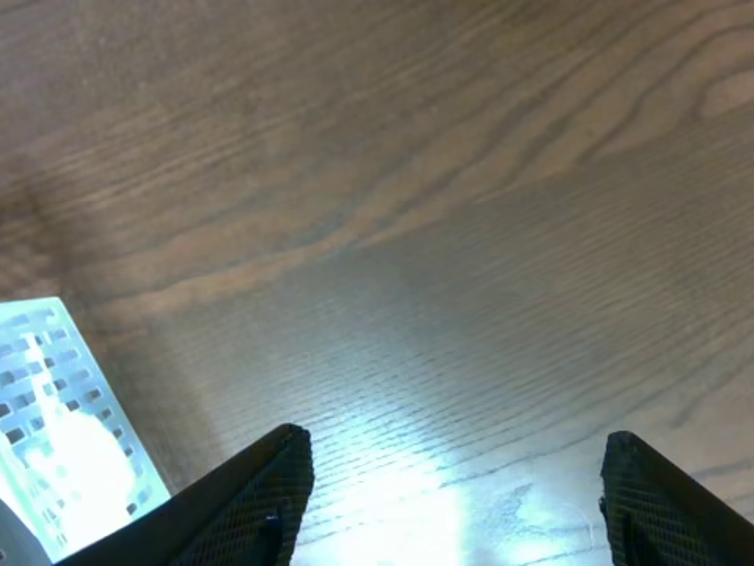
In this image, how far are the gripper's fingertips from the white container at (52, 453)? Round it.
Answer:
Around 11 inches.
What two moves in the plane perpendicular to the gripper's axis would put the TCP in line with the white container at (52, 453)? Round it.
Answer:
8 inches to the left, 5 inches down.
